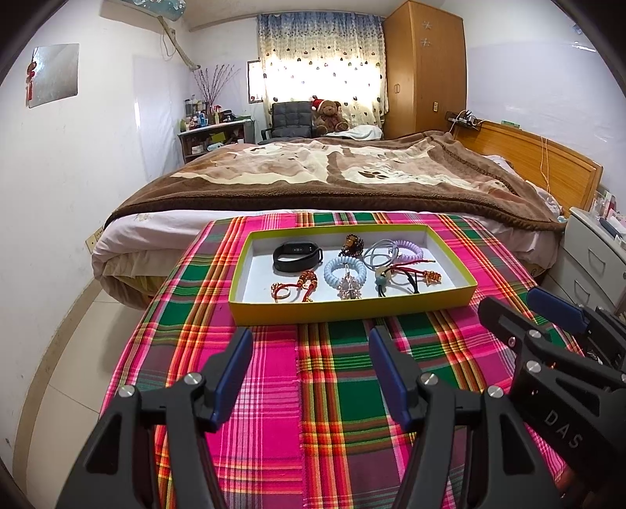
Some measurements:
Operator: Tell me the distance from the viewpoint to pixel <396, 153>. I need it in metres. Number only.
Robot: 1.337
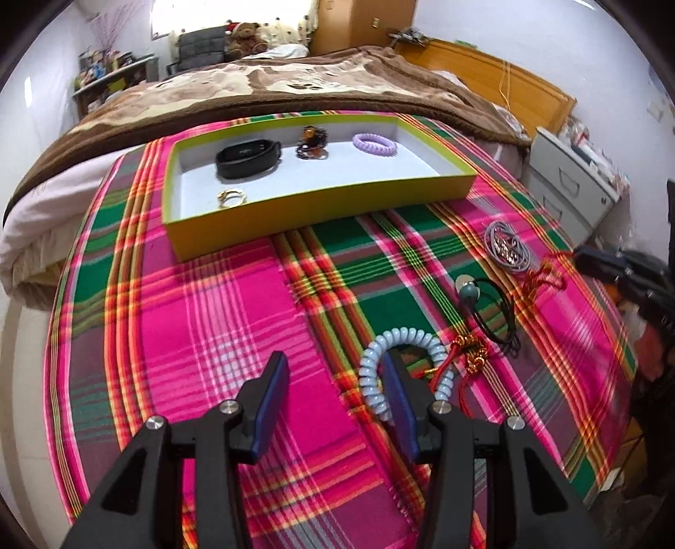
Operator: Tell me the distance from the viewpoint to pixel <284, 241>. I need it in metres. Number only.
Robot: 0.173
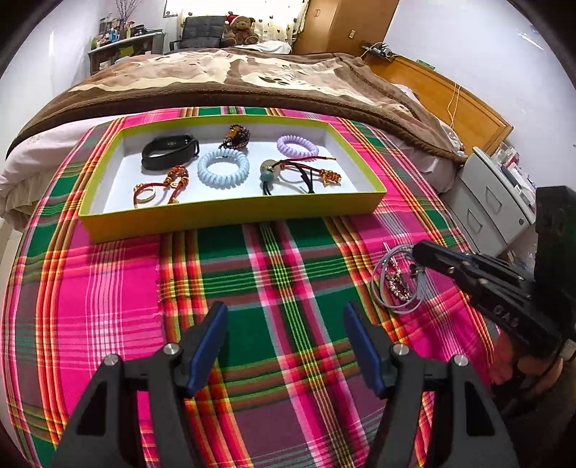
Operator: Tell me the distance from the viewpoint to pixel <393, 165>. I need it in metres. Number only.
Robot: 0.317
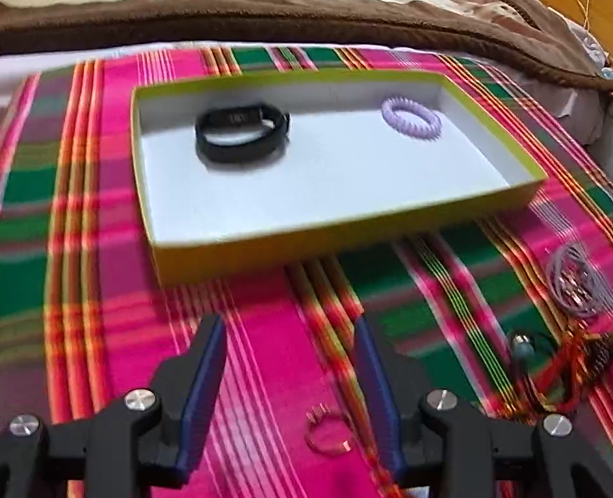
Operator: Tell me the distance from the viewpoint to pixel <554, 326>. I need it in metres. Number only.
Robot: 0.218
